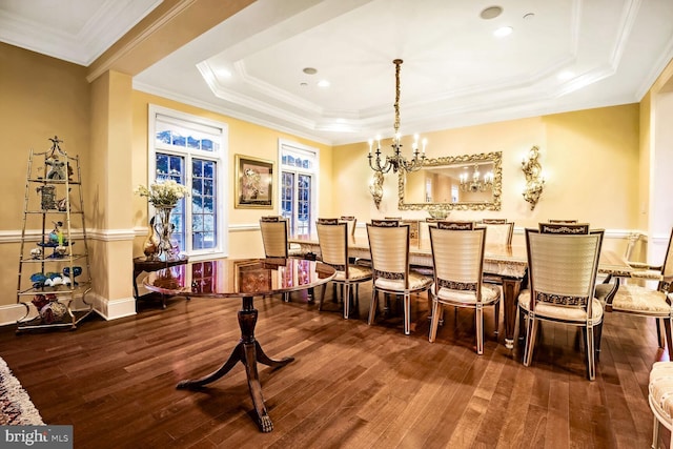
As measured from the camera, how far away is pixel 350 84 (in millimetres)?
4543

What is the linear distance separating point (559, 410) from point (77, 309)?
448cm

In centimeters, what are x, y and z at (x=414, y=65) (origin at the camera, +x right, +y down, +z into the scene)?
(97, -198, 392)

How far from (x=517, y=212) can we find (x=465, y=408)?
13.5 feet

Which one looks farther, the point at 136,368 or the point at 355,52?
the point at 355,52

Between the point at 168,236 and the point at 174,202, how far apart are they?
411 mm

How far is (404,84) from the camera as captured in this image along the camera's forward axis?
452 cm

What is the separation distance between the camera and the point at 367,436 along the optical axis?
5.18ft

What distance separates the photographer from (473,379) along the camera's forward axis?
2.14 m

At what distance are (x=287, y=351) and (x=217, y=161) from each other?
3429mm

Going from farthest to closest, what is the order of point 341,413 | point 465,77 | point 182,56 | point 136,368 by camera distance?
1. point 465,77
2. point 182,56
3. point 136,368
4. point 341,413

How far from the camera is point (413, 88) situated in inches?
185

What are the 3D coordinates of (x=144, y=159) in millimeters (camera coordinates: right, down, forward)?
(-2446, -831, 4020)

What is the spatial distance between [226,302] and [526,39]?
14.6ft

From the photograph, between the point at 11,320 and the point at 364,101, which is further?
the point at 364,101

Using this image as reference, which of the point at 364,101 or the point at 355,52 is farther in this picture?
the point at 364,101

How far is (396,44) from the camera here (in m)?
3.40

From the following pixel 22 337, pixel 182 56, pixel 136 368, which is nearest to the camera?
pixel 136 368

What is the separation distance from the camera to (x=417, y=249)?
10.6 ft

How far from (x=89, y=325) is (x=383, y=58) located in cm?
422

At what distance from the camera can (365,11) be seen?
9.20ft

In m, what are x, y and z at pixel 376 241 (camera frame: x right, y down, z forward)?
(0.39, 0.16, 3.07)

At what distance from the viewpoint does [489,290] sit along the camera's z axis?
2.78 meters
